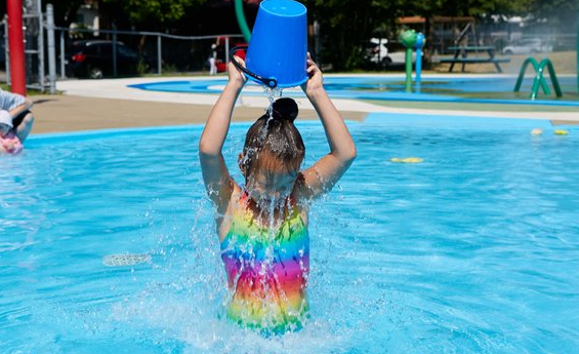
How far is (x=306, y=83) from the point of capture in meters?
2.85

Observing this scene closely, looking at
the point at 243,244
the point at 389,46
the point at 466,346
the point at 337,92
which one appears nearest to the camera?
the point at 243,244

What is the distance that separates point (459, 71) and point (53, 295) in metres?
34.3

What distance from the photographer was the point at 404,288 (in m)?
4.58

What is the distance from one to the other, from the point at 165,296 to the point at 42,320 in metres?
0.64

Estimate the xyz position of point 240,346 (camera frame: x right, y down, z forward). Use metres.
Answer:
(-0.19, 0.66, 3.16)

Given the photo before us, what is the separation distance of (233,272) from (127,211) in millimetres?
3648

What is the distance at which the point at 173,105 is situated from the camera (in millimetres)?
15249

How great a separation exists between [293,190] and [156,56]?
3263 cm

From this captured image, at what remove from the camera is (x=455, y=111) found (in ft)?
44.4

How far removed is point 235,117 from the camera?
12490mm

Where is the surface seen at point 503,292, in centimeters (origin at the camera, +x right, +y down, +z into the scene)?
(120, 65, 454)

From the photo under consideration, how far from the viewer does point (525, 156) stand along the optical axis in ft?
30.8

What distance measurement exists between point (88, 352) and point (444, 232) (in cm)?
314

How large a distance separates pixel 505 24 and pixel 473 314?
6080 cm

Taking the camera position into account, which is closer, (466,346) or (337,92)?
(466,346)

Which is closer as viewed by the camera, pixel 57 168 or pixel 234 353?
pixel 234 353

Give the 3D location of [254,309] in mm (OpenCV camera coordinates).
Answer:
(-132, 500, 3045)

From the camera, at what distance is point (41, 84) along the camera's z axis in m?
18.1

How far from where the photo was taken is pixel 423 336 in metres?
3.81

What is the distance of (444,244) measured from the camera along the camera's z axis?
5613 mm

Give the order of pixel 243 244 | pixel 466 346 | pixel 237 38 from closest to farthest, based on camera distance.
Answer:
1. pixel 243 244
2. pixel 466 346
3. pixel 237 38

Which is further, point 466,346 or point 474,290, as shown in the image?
point 474,290
